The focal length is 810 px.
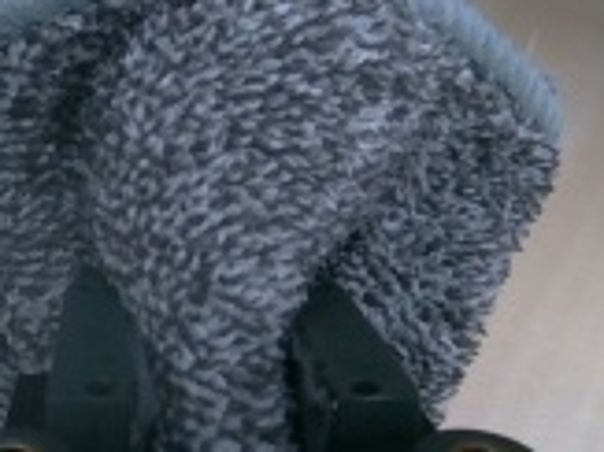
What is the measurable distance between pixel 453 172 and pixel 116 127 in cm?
3.8

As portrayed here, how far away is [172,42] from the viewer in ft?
0.255

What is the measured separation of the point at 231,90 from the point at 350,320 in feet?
0.083

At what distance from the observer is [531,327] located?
16.6 cm

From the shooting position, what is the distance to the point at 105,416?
6.6 centimetres

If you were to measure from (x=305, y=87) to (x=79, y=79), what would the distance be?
0.022m

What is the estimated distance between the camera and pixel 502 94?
92 millimetres

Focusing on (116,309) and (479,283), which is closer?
(116,309)

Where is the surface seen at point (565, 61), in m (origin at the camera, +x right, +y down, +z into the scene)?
(0.056, -0.036, 0.197)

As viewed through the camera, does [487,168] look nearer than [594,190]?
Yes

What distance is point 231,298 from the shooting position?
7.5 cm

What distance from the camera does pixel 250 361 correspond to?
7.5cm

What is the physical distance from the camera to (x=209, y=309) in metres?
0.075

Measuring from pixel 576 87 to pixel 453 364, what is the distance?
0.376 ft

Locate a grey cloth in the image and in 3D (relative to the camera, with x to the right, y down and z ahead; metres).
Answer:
(224, 172), at (-0.008, -0.005, 0.076)

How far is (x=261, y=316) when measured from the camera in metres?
0.076

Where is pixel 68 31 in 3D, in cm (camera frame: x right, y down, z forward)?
(-2.2, -1.9, 7.6)

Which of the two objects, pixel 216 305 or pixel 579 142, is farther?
pixel 579 142
